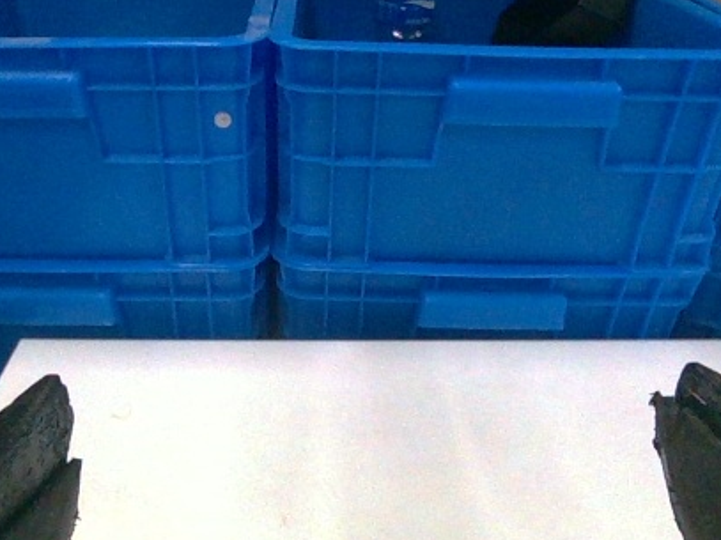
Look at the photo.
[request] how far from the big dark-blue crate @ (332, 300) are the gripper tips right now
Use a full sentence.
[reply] The big dark-blue crate @ (332, 300) sits 415 millimeters from the gripper's fingertips.
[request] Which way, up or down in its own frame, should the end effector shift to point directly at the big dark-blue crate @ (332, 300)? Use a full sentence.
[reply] In the tool frame, the vertical direction toward the big dark-blue crate @ (332, 300) is down.
